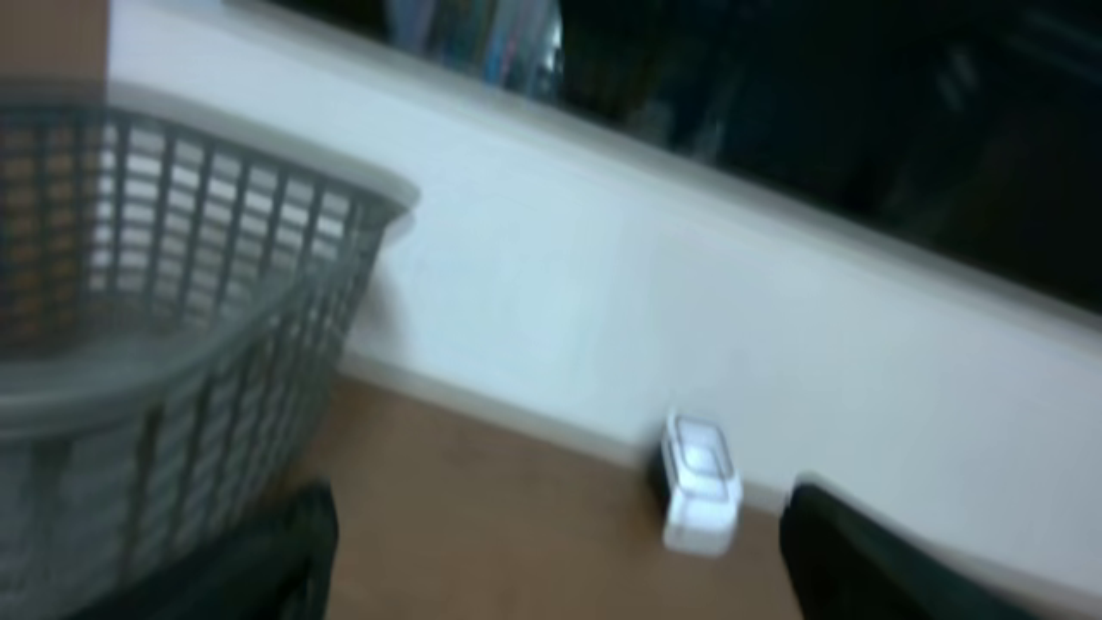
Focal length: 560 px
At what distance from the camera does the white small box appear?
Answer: I'd say 650 mm.
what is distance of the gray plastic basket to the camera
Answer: Roughly 557 mm.
